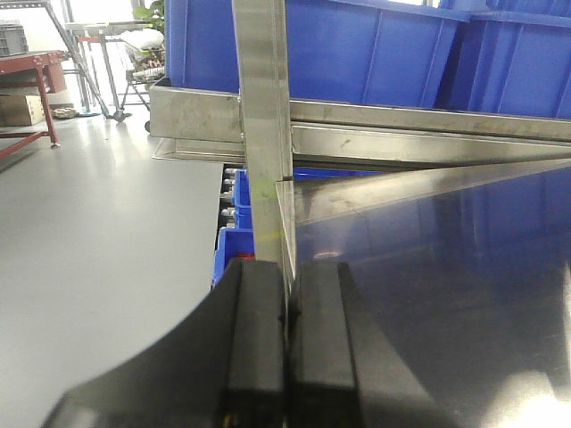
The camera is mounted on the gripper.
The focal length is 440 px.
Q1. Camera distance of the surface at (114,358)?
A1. 132.4 cm.

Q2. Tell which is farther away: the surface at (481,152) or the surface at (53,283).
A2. The surface at (53,283) is deeper.

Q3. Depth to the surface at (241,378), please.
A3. I'd estimate 7.1 cm.

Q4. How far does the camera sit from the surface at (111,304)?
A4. That's 156.8 cm.

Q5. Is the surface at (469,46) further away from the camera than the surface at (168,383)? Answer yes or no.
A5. Yes

